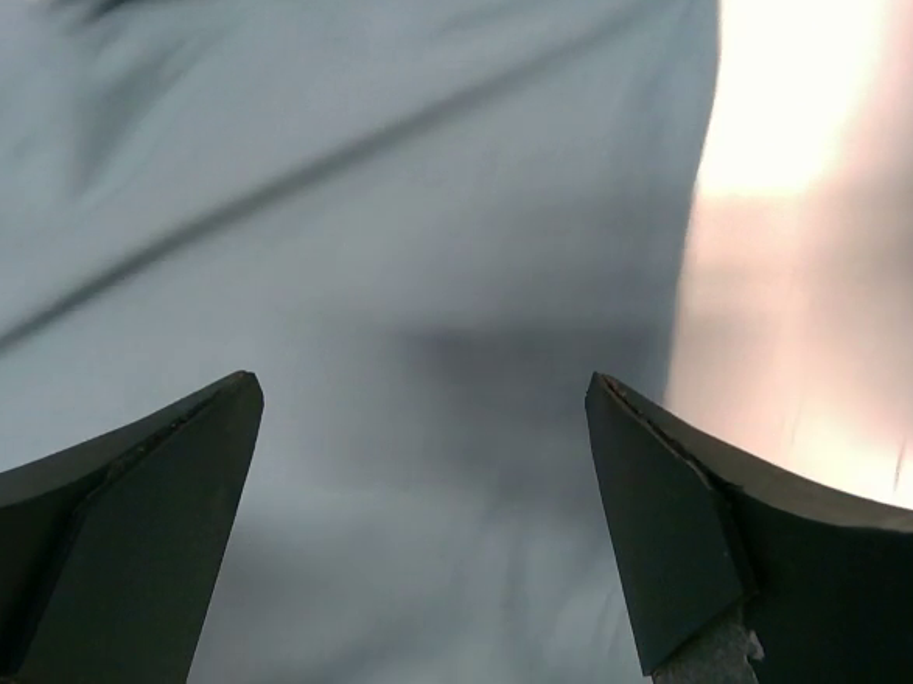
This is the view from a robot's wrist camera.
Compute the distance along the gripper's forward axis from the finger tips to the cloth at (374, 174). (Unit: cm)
11.0 cm.
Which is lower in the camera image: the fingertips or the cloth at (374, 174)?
The fingertips.
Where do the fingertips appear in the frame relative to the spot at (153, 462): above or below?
Above.
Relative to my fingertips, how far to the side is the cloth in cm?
2.3 cm left.
